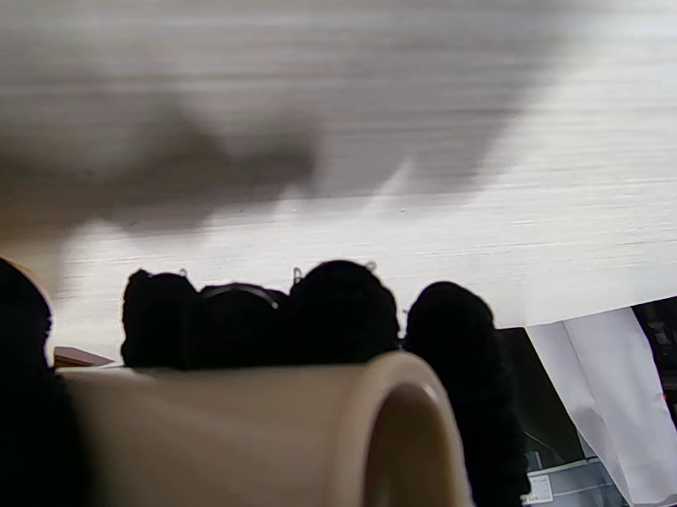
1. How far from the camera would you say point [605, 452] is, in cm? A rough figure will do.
About 70 centimeters.
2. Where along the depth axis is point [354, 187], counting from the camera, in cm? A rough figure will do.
Roughly 11 centimeters from the viewpoint.
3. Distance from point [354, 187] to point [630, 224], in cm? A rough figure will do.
Just about 12 centimeters.
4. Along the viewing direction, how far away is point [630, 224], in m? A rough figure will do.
Roughly 0.17 meters.
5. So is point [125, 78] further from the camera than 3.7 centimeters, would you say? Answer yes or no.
yes
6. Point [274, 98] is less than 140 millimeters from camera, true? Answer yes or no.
yes
